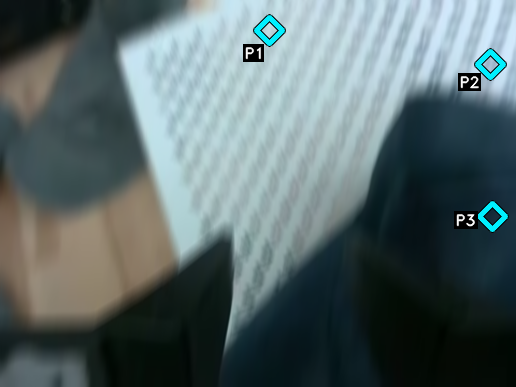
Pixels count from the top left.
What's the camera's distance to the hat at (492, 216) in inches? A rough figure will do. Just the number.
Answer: 5
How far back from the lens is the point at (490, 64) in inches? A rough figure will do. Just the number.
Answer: 7
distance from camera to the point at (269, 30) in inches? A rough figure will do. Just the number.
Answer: 8
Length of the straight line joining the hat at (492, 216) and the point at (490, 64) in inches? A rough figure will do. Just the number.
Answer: 4
